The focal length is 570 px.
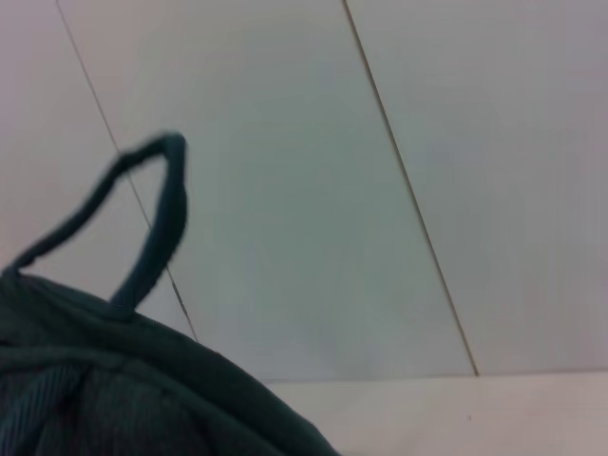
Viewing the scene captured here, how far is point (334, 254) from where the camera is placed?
555mm

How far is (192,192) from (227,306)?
138mm

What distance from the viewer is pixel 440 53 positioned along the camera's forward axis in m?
0.44

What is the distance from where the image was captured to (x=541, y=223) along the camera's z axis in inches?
17.27

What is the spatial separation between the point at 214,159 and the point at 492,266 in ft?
0.98

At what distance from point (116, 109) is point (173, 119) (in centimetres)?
9.1

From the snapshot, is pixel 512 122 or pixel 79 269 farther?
pixel 79 269

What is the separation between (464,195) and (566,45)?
13.1cm

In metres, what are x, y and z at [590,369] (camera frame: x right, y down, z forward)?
(0.219, 0.109, 0.454)

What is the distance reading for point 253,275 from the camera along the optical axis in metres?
0.62

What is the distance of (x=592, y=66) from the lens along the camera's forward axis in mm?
388

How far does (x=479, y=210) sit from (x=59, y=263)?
63.4cm

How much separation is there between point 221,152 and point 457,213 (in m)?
0.25

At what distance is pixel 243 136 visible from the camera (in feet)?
1.86

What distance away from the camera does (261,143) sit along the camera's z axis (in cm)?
55.9

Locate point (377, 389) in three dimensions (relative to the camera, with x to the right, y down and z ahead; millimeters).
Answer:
(67, 159, 572)

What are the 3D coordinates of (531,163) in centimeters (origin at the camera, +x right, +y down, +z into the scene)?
(16.4, -4.9, 42.9)

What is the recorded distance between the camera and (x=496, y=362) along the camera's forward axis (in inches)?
19.70

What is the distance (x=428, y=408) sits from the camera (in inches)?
20.09

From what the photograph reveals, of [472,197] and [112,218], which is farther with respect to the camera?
[112,218]
